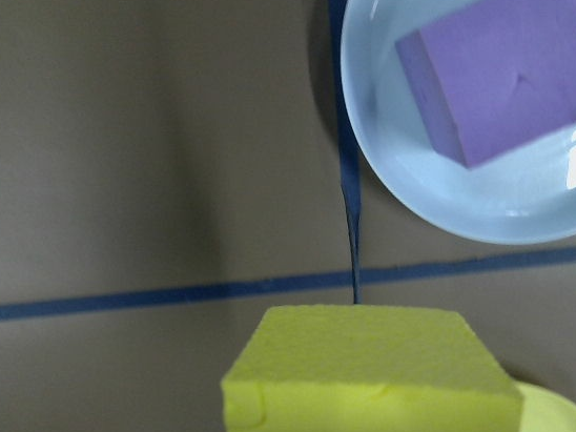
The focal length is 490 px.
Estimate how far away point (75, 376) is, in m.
0.292
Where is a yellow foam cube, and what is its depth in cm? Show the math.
Location: (372, 404)
Edge pixels: (223, 400), (522, 400)
Size in the image = 522 - 223 = 299 px
True size: about 6.3 cm
Distance from the camera = focal length * true size / size in the image = 490 * 6.3 / 299 = 10.3 cm
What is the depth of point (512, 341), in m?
0.297
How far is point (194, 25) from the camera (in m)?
0.238
